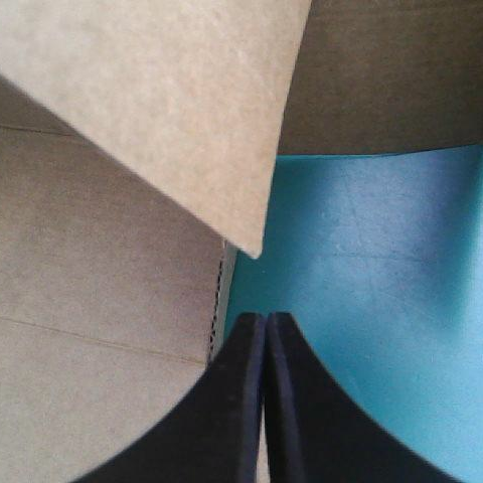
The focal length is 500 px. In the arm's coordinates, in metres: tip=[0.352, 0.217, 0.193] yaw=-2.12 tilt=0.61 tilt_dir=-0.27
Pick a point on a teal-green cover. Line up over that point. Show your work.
Teal-green cover: at (371, 282)
Where the gripper would land: (303, 342)
Offset right in the image: about 0.030 m
Offset up in the image: about 0.027 m
Image right, in the arm's axes = (cos(yaw), sin(yaw)) = (cos(-2.12), sin(-2.12)) = (-0.522, -0.853)
Image up, in the arm's axes = (-sin(yaw), cos(yaw)) = (0.853, -0.522)
Move = offset right * image right + offset up * image up = 0.030 * (-0.522, -0.853) + 0.027 * (0.853, -0.522) = (0.007, -0.040) m
Target = tip + move = (0.352, 0.217) + (0.007, -0.040) = (0.359, 0.177) m
Length of the move = sqrt(0.007^2 + (-0.040)^2) = 0.041 m
Already lined up (within 0.02 m)? 0.041 >= 0.02, so no
